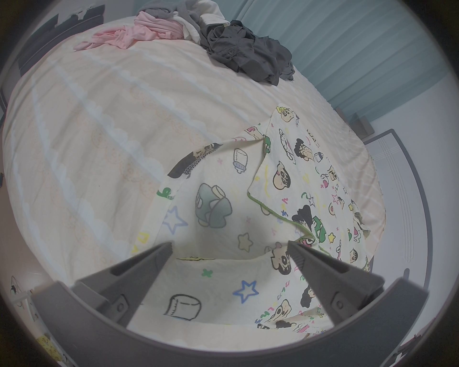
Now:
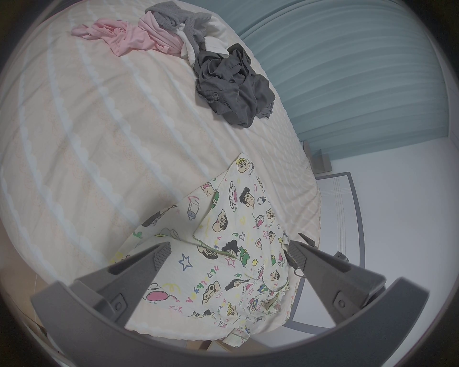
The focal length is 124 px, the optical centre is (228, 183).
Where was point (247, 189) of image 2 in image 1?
[299, 141]
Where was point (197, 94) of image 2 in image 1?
[212, 60]
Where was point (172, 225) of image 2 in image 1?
[214, 179]
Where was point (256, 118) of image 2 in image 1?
[281, 79]
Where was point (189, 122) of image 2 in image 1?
[211, 77]
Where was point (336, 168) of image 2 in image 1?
[378, 129]
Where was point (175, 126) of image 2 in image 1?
[197, 80]
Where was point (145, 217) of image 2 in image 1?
[173, 164]
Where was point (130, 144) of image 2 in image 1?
[149, 96]
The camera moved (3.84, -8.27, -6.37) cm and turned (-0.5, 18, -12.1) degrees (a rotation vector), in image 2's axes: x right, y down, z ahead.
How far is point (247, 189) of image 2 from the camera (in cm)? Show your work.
In image 1: (299, 141)
Lens distortion: too large to triangulate
Depth: about 33.5 cm
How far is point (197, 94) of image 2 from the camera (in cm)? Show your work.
In image 1: (212, 60)
Lens distortion: too large to triangulate
Depth: about 26.3 cm
